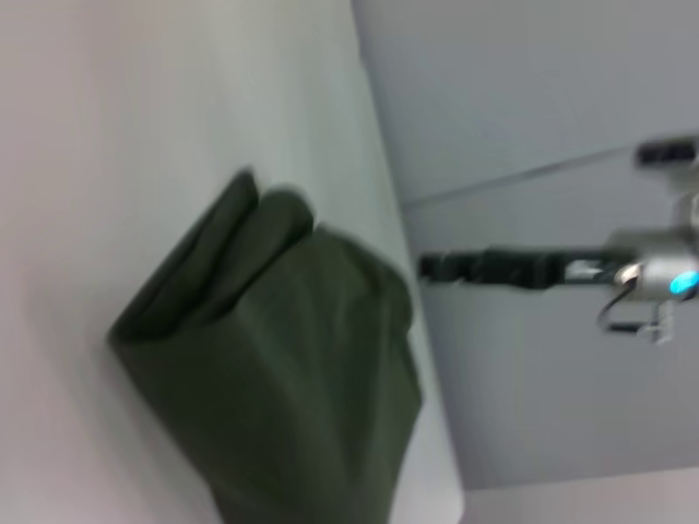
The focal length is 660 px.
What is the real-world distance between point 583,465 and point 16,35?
2.486ft

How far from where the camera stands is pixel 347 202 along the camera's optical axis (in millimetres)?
633

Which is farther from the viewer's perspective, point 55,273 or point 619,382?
point 619,382

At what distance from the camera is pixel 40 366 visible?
24.7 centimetres

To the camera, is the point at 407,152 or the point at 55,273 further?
the point at 407,152

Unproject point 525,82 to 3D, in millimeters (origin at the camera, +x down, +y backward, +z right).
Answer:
(-226, -822, 225)

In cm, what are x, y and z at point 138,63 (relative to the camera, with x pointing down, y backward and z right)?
(-10.7, -35.4, -10.7)

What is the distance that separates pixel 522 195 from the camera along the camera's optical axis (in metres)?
0.83

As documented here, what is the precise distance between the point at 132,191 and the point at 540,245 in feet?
1.98

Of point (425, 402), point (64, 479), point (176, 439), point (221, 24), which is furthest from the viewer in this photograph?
point (425, 402)

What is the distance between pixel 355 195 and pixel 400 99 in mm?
273

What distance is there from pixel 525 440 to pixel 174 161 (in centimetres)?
62.7

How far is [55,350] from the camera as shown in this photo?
0.26 metres

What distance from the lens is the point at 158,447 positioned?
11.71 inches

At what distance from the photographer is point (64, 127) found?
28.9 centimetres

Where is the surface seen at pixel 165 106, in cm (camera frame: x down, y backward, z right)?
(-8.8, -36.9, -9.7)

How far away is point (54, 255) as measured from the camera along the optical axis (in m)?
0.27

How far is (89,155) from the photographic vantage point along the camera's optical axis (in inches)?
11.77

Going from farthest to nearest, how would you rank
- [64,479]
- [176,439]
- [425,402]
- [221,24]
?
1. [425,402]
2. [221,24]
3. [176,439]
4. [64,479]

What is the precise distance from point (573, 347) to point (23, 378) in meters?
0.69

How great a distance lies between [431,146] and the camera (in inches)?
34.08

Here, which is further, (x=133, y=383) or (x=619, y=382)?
(x=619, y=382)

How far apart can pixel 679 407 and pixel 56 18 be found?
743mm
